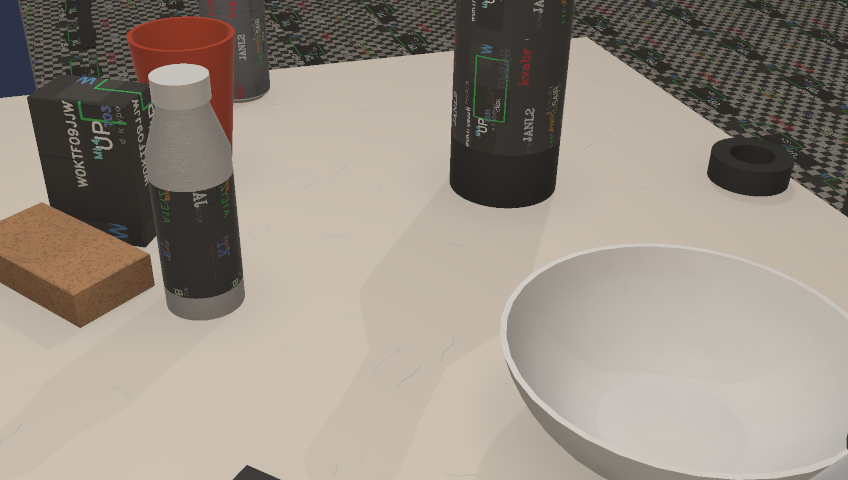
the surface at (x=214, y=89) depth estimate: 0.630 m
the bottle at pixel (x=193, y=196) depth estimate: 0.490 m
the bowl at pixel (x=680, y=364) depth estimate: 0.494 m
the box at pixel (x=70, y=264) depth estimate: 0.534 m
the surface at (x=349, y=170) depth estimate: 0.691 m
